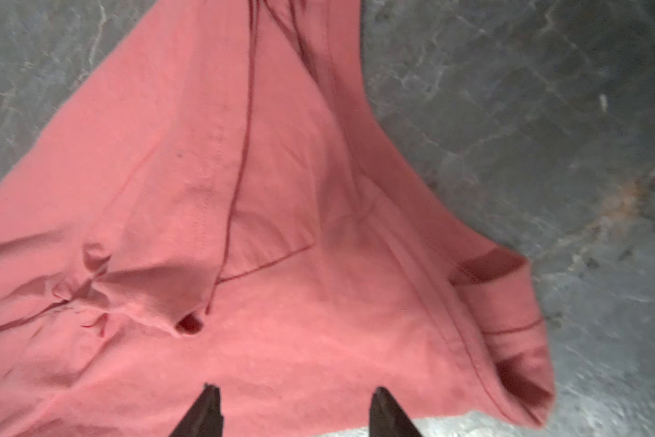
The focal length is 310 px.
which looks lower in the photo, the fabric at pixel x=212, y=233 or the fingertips the fingertips
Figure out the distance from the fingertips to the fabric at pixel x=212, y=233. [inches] 4.1
